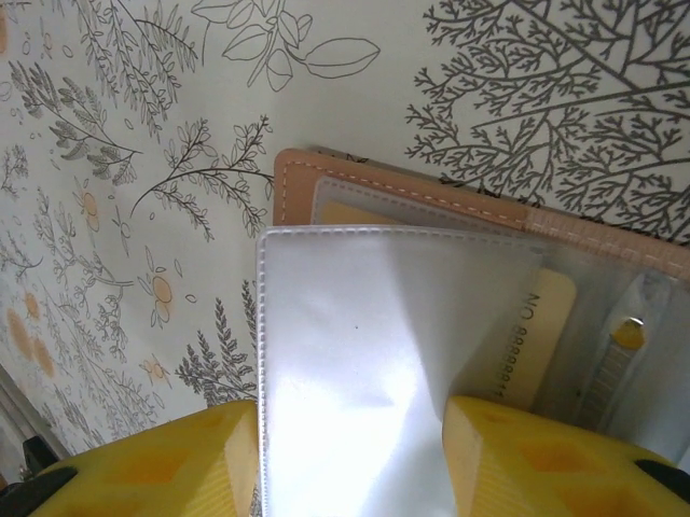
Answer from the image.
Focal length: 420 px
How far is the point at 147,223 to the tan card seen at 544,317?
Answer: I'd say 14.3 cm.
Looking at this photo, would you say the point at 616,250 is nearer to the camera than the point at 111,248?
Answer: yes
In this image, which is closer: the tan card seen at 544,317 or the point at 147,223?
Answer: That's the tan card seen at 544,317.
